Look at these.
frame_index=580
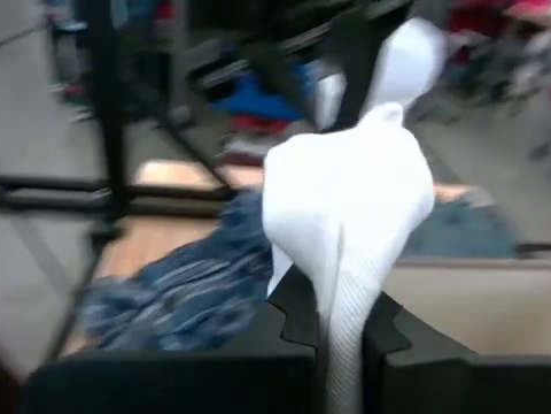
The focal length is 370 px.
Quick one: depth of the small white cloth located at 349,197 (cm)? 8.8
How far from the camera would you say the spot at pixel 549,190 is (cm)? 279.0
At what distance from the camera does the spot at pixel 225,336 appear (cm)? 40.9
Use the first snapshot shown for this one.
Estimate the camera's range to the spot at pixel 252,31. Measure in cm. 25.9
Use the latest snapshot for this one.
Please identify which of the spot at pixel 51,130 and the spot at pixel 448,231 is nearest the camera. spot at pixel 448,231
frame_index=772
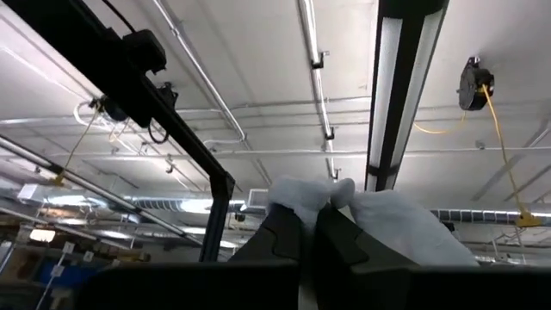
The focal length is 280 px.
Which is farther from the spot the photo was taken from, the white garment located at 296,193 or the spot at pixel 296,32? spot at pixel 296,32
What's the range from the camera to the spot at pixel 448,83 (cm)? 216.6
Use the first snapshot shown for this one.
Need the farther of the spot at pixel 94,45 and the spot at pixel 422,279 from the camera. spot at pixel 94,45
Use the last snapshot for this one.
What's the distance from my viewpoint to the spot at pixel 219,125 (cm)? 291.8
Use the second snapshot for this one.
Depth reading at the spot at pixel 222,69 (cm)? 224.1
